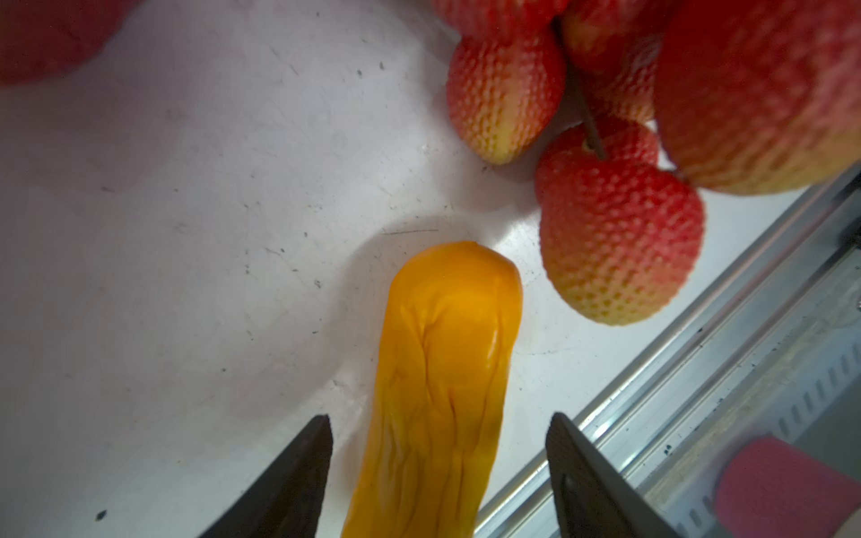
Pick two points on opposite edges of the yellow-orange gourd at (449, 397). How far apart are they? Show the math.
True span ~ 4.0 cm
Endpoints: (373, 383), (504, 407)
Span in the image = sqrt((504 - 373)**2 + (407 - 383)**2) = 133 px
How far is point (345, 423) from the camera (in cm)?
12.1
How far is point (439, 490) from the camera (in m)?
0.09
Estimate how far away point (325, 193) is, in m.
0.10
